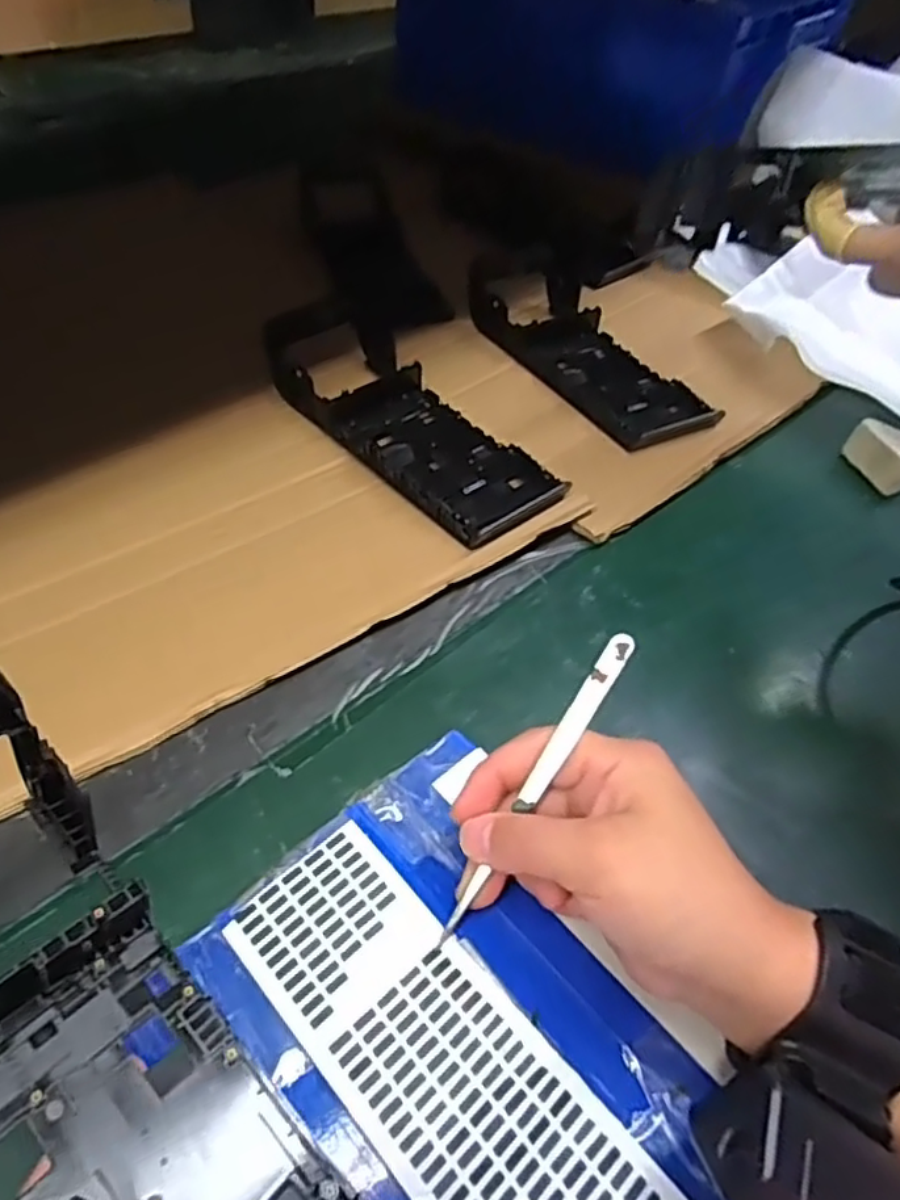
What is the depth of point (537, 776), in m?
0.276
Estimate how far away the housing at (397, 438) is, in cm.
48.4
